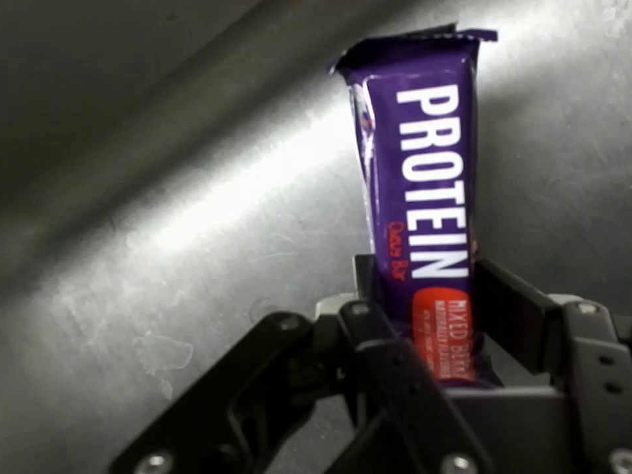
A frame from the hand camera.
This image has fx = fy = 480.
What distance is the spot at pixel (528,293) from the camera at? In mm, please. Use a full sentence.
The spot at pixel (528,293) lies at roughly 133 mm from the camera.
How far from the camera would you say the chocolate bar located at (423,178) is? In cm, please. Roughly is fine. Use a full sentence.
The estimated depth of the chocolate bar located at (423,178) from the camera is 14 cm.
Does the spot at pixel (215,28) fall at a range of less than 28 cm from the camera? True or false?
true
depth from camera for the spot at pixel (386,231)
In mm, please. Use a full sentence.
Looking through the camera, the spot at pixel (386,231) is about 143 mm away.
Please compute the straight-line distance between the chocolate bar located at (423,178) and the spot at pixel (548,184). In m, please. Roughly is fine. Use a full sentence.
As the crow flies, the chocolate bar located at (423,178) to the spot at pixel (548,184) is 0.08 m.
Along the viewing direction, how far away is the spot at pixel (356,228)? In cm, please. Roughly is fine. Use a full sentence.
Along the camera's viewing axis, the spot at pixel (356,228) is 22 cm out.
